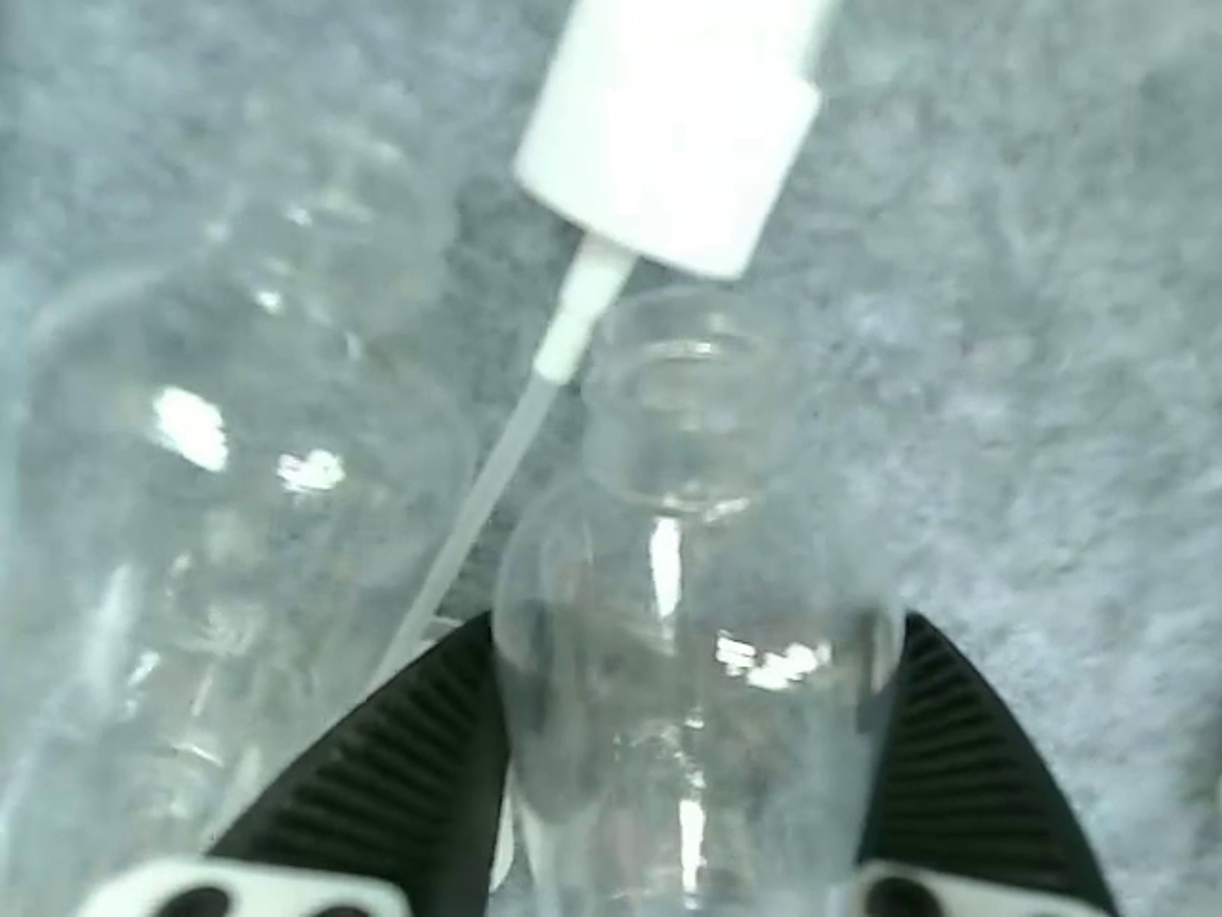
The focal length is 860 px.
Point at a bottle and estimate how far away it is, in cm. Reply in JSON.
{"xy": [697, 635], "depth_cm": 11.2}
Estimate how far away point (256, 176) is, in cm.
9.1
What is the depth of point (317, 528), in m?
0.116
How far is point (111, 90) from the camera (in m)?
0.087
